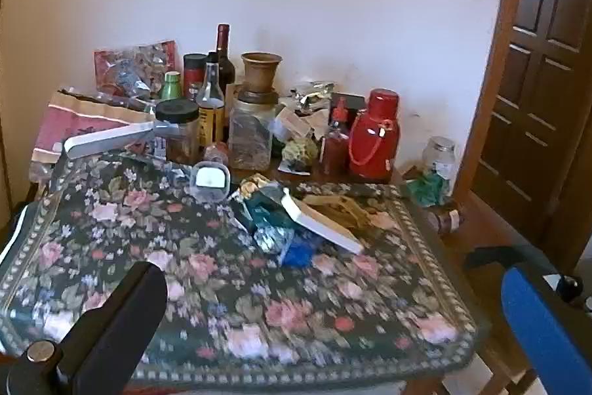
Q: What's the depth of the red flask in this frame in centimetres? Number only.
A: 82.4
Q: I'm wondering whether the red flask is less wide than 5 centimeters. (yes/no)
A: No
Q: Length of the red flask in centimetres? Number only.
A: 19.5
